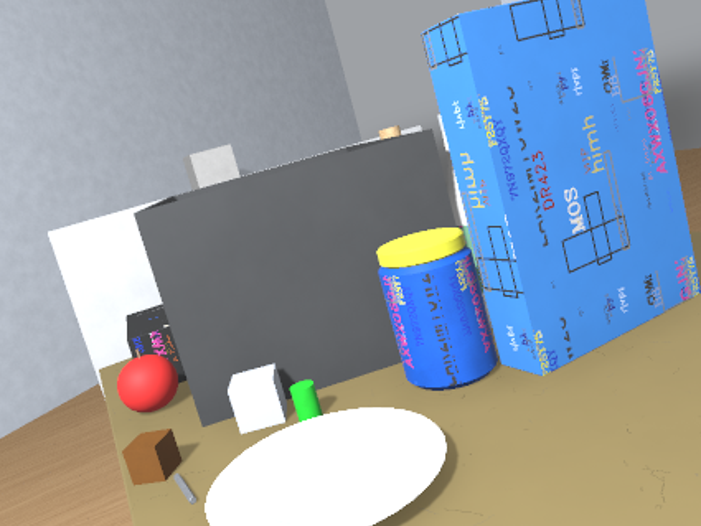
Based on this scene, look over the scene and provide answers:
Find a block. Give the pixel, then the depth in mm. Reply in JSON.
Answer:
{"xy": [152, 457], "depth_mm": 531}

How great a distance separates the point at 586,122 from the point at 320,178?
24.2cm

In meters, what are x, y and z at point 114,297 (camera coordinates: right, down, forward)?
(-0.419, 0.062, 1.113)

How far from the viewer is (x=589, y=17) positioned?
0.553 m

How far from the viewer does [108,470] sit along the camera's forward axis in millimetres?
2107

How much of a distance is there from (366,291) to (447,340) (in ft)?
0.389

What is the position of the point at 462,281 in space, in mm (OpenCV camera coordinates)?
(94, 15, 551)

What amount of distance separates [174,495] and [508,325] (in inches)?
12.26

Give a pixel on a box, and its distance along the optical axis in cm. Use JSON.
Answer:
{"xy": [564, 169], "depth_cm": 54.7}

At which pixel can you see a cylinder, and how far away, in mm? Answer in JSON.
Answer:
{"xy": [305, 399], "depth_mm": 569}

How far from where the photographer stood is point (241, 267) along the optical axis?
0.614 m

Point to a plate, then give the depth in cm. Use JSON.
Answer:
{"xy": [325, 477], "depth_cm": 46.7}

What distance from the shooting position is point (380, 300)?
64.7 cm

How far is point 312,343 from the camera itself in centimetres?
63.9

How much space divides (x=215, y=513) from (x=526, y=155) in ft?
1.185

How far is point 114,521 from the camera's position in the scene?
176.2 cm

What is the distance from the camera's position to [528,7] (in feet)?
1.710

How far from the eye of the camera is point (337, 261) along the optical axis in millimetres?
632

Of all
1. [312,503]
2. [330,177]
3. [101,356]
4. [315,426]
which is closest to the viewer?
[312,503]

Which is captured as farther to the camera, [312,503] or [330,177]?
[330,177]

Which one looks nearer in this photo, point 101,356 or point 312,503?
point 312,503
